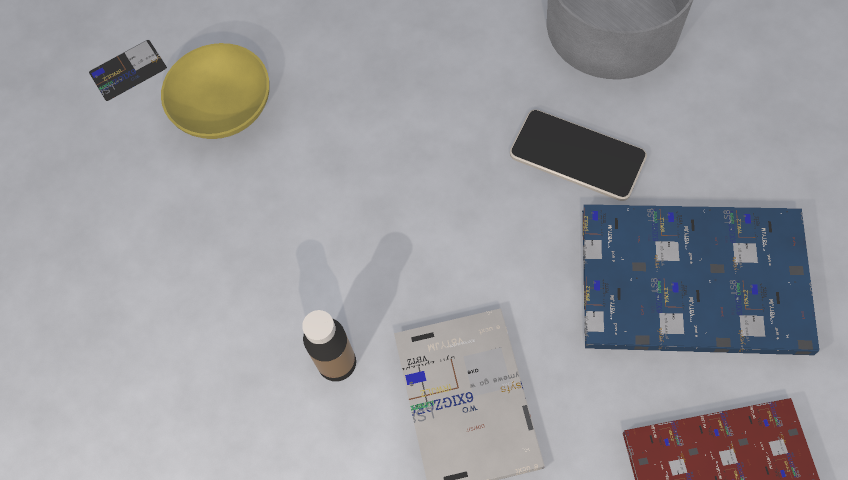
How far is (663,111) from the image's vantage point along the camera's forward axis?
1103 millimetres

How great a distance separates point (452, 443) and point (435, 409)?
3.9 centimetres

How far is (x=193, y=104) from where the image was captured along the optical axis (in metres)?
1.141

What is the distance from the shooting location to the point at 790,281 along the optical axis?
0.991 m

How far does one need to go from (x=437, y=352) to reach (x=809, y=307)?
394 millimetres

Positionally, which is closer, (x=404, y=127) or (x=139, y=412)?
(x=139, y=412)

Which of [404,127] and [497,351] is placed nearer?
[497,351]

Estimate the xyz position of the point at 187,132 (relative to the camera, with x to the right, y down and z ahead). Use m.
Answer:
(-0.276, -0.126, 1.088)

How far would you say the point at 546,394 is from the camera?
0.974 m

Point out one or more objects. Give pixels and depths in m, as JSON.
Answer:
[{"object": "book", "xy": [697, 280], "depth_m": 0.998}, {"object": "phone", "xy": [578, 154], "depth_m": 1.077}]

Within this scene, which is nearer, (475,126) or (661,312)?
(661,312)

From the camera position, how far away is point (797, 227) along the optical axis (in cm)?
101.6

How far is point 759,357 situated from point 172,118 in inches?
28.13

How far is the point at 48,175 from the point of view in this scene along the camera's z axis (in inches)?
43.97

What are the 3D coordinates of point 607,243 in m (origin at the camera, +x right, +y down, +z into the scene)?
(0.201, 0.004, 1.021)

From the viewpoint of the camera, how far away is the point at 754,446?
0.925m

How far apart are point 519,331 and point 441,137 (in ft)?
0.843

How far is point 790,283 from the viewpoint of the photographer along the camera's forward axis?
3.249 ft
